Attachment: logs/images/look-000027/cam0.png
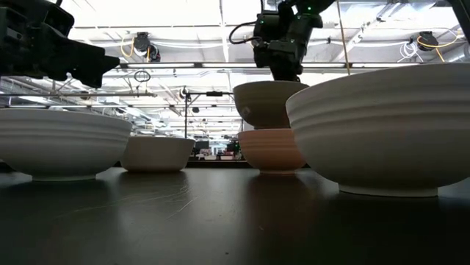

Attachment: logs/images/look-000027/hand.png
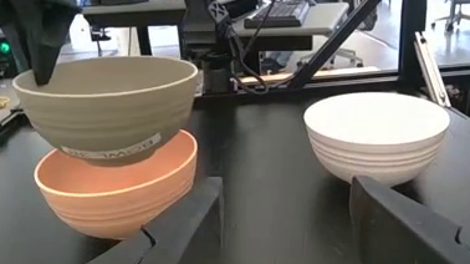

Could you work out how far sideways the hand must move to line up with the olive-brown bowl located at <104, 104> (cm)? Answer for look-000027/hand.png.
11.3 left
